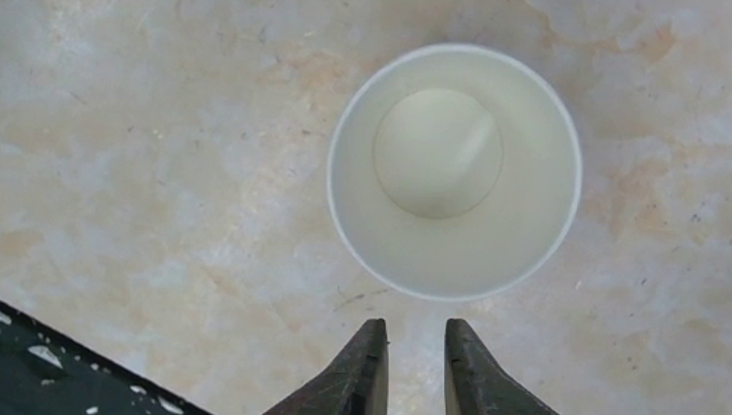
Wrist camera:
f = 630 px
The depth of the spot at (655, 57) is 29 cm.
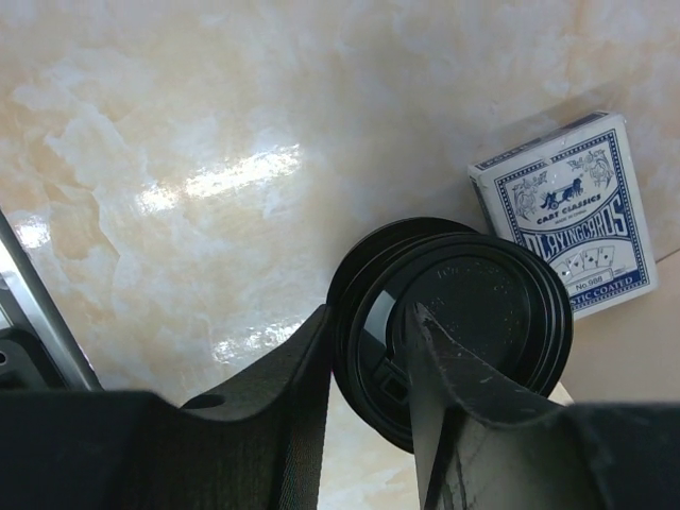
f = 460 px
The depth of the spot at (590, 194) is 20 cm.
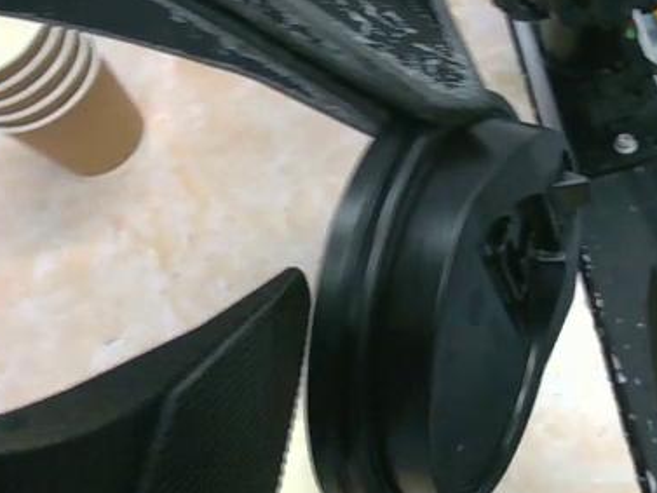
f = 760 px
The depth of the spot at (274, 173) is 54 cm.
